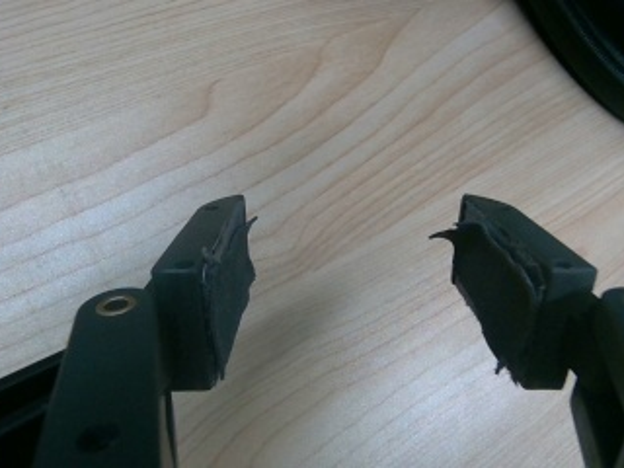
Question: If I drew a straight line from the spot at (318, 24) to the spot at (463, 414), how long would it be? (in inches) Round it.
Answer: 7

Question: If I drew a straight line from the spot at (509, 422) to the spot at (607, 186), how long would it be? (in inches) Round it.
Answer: 5

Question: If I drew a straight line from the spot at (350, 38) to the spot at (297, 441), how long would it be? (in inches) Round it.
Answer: 7

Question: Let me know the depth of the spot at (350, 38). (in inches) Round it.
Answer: 7

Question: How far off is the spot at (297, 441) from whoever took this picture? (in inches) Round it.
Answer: 5

